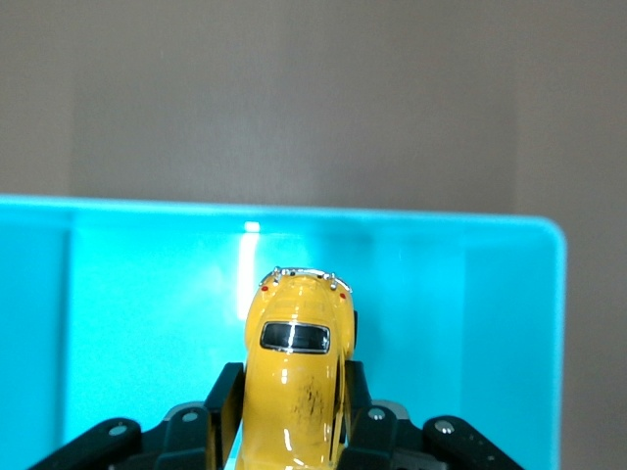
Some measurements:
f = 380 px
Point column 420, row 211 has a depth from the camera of 277 mm.
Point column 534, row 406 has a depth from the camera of 202 mm.
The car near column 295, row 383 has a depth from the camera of 134 mm.
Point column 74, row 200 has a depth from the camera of 280 mm.
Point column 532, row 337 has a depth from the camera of 207 mm.
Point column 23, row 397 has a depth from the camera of 247 mm.
